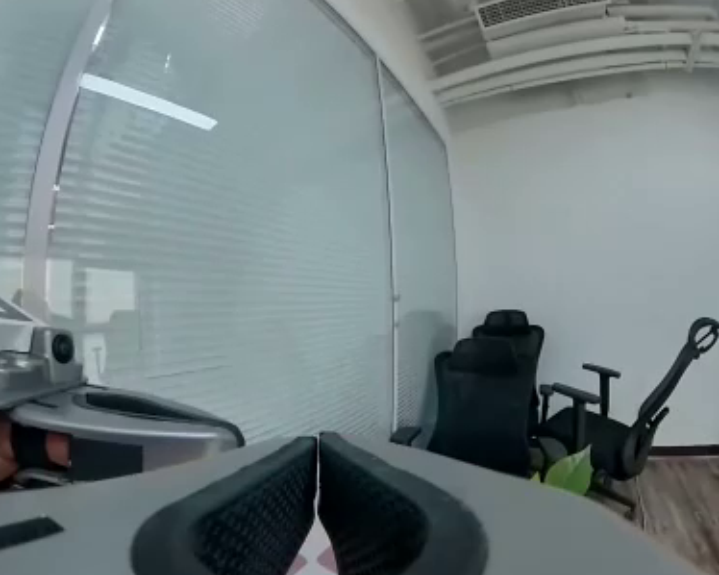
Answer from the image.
Q1. How far from the camera would you say pixel 460,345 is? Give it in metres. Format: JSON
A1. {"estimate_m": 1.46}

Q2. pixel 533,364 further than 0.7 m from cam
Format: JSON
A2. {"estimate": true}

Q3. I'd like the distance from the camera to pixel 277,424. Give it in metres. Format: JSON
A3. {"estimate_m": 0.65}

Q4. What is the distance between the camera and pixel 483,293? Give it in metres. Format: JSON
A4. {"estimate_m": 2.15}

Q5. Figure out the depth difference between pixel 554,193 and the closer pixel 79,235
Give it in metres. Format: JSON
A5. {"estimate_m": 1.58}

Q6. Is pixel 495,368 out past 0.9 m from the camera? Format: JSON
A6. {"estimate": true}

Q7. Any idea how far pixel 483,293 is from pixel 460,345? Give it in metres. Format: JSON
A7. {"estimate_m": 0.85}

